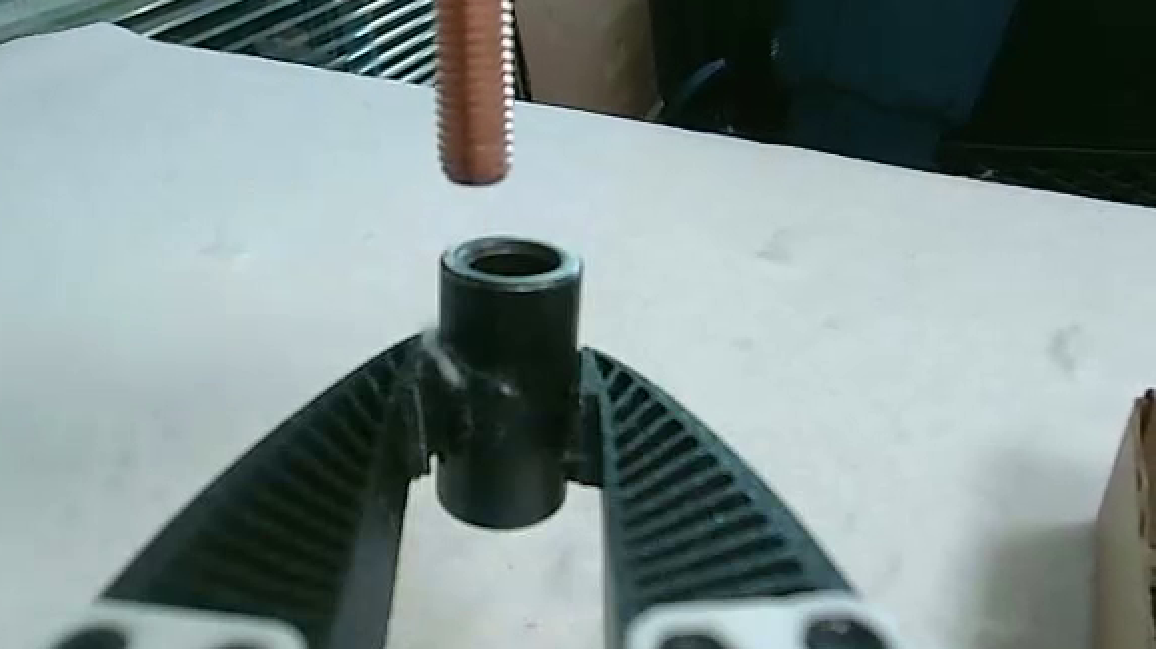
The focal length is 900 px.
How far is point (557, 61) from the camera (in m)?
1.17
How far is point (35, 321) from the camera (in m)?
0.37
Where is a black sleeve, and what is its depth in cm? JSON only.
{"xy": [509, 375], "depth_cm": 12.9}
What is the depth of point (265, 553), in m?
0.09
